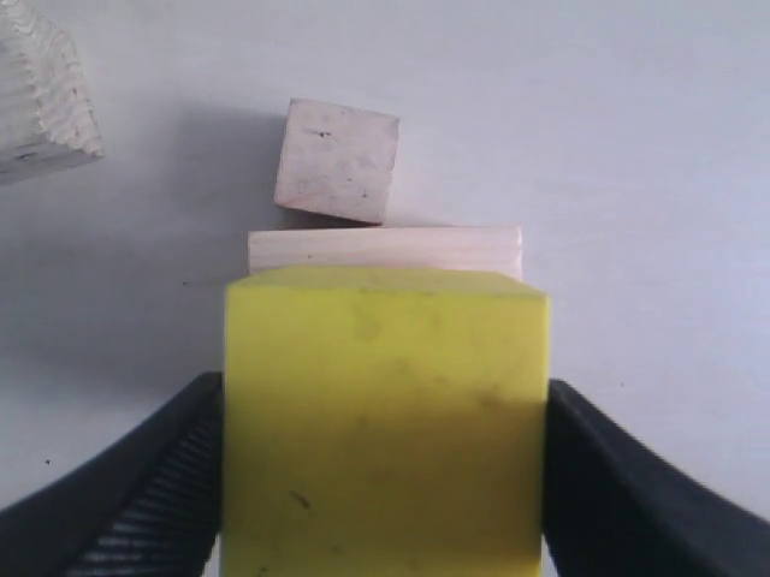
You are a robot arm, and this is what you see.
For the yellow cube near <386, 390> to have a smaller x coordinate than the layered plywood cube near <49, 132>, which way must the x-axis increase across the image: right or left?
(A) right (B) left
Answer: (B)
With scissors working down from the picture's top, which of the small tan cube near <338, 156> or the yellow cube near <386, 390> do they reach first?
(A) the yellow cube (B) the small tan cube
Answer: (B)
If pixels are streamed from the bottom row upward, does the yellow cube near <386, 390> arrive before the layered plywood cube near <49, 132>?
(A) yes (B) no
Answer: (A)
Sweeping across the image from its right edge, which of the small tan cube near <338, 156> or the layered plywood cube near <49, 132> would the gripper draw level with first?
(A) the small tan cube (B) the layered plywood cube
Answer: (A)
